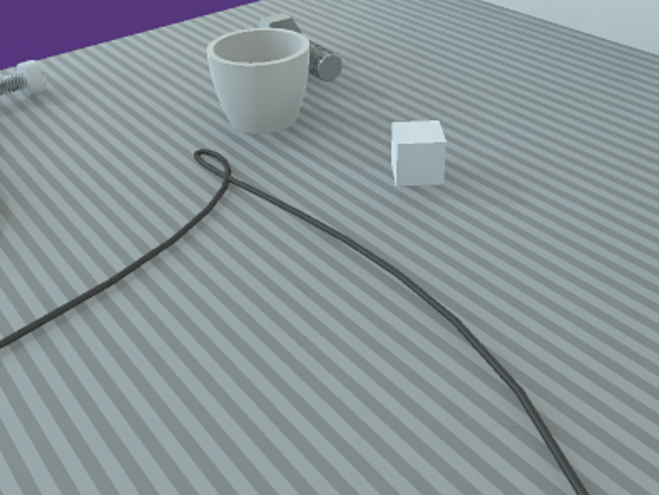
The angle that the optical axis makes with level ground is 35°.
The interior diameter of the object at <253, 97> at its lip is 5 cm.
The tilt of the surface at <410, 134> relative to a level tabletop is 1°.
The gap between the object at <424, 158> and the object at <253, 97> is 7 cm.
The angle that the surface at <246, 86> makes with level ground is 83°.
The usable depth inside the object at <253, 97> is 4 cm.
